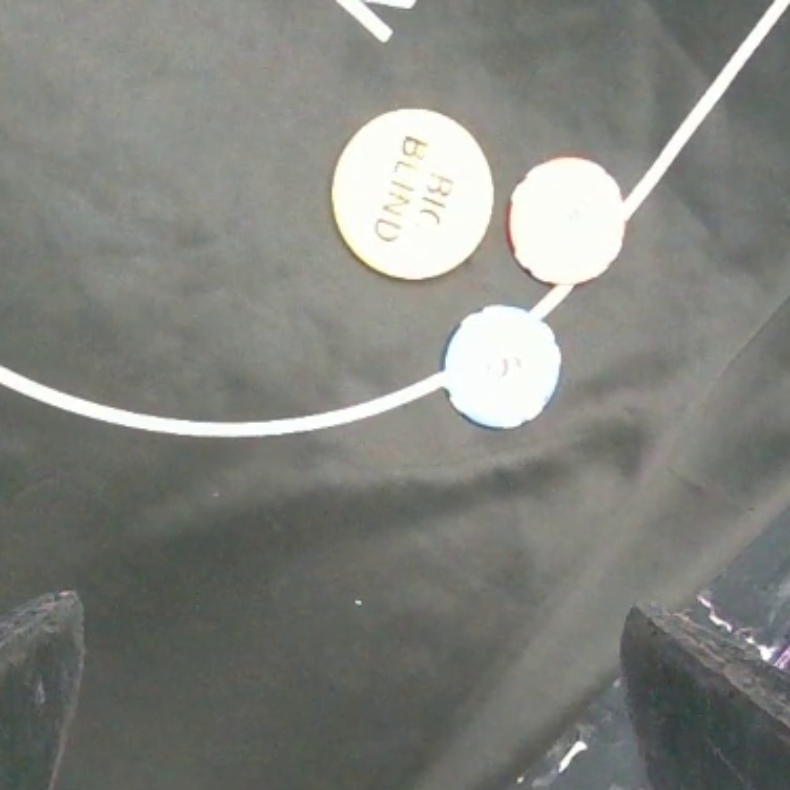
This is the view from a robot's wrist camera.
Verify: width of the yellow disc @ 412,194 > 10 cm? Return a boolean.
false
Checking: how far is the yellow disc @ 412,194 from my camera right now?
approx. 28.3 cm
